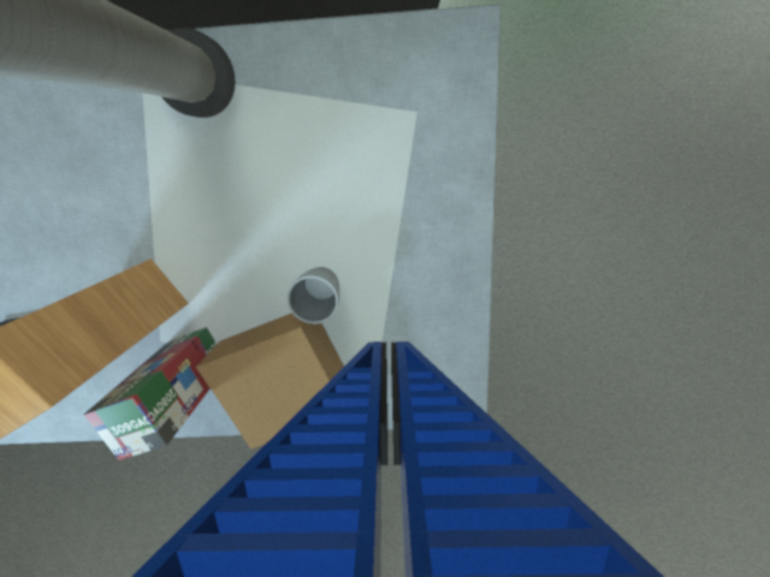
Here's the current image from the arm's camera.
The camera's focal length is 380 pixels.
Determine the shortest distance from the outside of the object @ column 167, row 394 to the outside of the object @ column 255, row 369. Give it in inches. 0.3
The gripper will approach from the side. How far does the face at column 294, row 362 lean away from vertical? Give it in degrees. 90
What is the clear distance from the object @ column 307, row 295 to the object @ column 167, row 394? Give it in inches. 6.1
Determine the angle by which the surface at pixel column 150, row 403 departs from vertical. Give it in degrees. 0
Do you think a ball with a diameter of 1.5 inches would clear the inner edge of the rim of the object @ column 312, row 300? Yes
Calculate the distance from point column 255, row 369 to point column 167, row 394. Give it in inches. 4.0
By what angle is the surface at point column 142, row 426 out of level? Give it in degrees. 0
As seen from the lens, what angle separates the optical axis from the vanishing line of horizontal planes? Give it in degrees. 70
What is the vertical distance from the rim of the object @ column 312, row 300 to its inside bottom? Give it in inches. 2.4
